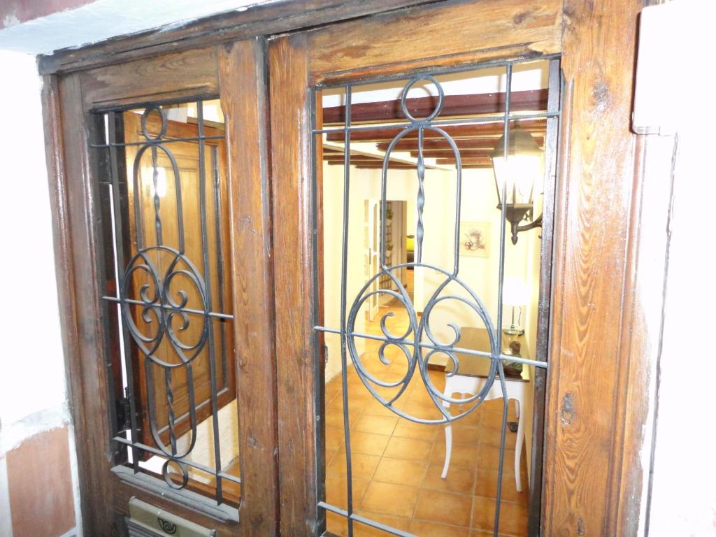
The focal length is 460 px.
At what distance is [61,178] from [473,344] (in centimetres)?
302

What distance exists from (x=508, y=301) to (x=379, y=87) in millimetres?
2391

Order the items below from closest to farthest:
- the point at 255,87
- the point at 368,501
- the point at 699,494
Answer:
the point at 699,494 < the point at 255,87 < the point at 368,501

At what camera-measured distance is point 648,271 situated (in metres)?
0.78

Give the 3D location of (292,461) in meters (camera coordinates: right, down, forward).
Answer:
(-0.16, 0.49, 1.15)

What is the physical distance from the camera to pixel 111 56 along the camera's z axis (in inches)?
48.6

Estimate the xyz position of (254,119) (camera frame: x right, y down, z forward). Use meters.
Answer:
(-0.25, -0.35, 1.08)

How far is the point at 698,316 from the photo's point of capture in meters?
0.73

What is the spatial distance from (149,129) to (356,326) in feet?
13.1

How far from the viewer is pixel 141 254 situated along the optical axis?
1.31 metres

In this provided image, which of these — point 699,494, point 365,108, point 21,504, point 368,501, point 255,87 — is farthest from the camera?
point 368,501

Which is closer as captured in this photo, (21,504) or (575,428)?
(575,428)

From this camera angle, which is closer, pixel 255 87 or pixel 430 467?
pixel 255 87

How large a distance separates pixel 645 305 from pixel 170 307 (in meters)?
1.15

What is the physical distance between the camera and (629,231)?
774 mm

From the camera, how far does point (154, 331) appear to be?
72.0 inches

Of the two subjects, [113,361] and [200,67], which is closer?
[200,67]

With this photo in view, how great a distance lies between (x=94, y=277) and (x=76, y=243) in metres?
0.12

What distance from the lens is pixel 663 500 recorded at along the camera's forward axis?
0.79 meters

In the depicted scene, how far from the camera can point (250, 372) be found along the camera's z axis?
1161 millimetres

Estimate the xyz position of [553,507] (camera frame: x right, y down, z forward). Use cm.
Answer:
(38, 46, 88)

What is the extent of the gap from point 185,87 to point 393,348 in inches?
220

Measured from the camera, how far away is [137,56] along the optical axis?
1199mm
